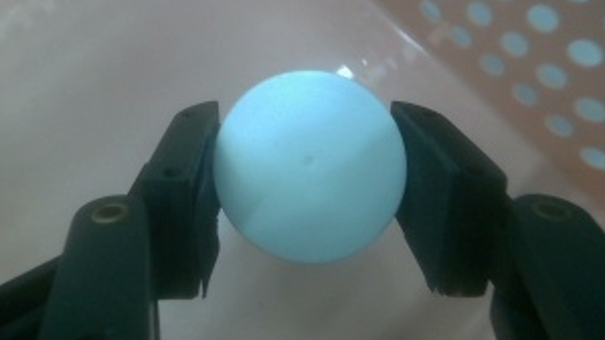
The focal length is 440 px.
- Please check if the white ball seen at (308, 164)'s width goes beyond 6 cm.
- No
